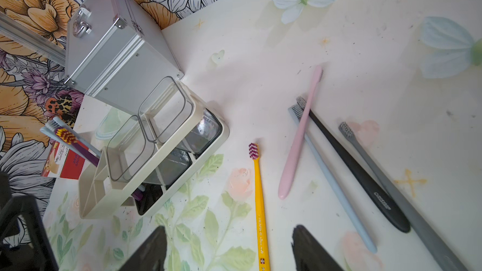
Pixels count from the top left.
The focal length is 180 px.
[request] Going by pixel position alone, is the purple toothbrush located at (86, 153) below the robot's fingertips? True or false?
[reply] False
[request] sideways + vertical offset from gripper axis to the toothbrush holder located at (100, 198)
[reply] 190 mm left / 117 mm down
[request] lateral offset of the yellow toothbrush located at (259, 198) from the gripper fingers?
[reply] 42 mm right
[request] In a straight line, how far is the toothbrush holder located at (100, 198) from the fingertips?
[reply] 259 mm
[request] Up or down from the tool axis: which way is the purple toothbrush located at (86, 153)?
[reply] Down
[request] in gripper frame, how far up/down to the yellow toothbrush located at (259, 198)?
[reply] 111 mm down
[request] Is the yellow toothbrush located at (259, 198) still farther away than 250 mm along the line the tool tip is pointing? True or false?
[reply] False
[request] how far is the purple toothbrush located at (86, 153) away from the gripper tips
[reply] 281 mm
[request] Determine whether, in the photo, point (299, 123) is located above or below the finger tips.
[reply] Above
